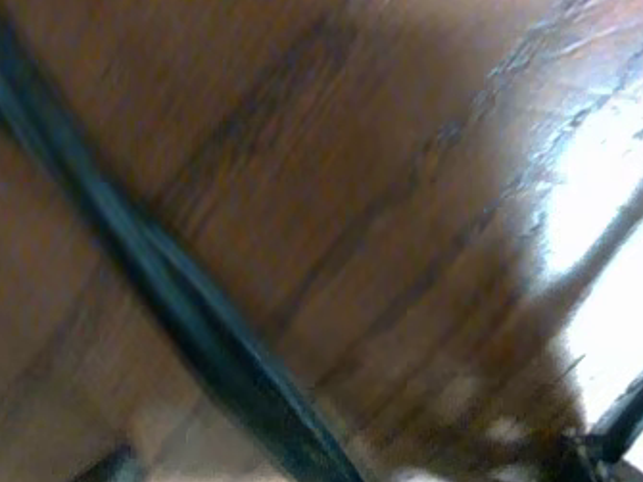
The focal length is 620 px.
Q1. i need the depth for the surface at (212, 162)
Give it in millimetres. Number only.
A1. 78

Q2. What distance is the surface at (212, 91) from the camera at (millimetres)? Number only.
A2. 75

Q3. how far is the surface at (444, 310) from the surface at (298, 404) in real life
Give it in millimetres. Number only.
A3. 26

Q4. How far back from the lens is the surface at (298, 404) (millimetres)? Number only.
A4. 90

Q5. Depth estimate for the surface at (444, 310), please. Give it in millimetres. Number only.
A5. 84

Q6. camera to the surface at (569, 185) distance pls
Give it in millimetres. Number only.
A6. 77

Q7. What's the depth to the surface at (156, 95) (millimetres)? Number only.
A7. 76

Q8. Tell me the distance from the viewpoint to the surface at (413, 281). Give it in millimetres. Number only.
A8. 83

